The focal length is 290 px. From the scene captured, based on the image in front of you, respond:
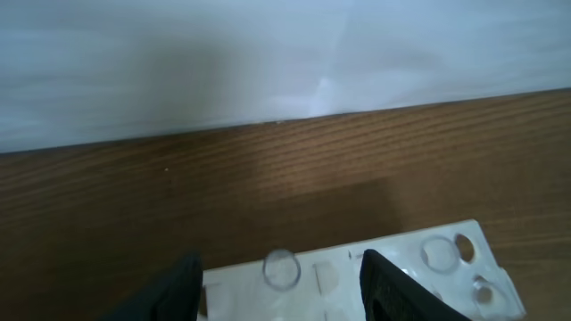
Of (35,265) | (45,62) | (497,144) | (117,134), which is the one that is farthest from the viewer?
(497,144)

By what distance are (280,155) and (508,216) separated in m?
0.230

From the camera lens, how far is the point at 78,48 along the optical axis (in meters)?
0.182

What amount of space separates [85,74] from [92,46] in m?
0.028

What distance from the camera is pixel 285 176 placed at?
0.277 metres

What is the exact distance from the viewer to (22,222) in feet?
0.788

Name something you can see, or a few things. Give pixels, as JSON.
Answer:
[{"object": "upright clear tube", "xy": [281, 267]}]

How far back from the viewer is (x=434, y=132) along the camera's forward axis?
12.35 inches

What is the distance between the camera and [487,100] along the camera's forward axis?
13.34 inches

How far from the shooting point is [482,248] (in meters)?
0.170

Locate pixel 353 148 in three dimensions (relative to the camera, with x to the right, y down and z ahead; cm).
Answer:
(7.5, -1.3, 29.7)

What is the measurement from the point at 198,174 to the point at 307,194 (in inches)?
4.09

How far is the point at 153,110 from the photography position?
9.85 inches

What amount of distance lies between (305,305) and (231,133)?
0.185m

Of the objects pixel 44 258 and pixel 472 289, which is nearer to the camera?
pixel 472 289

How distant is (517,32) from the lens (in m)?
0.247

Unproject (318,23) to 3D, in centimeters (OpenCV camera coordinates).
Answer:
(2.6, -9.7, 20.1)
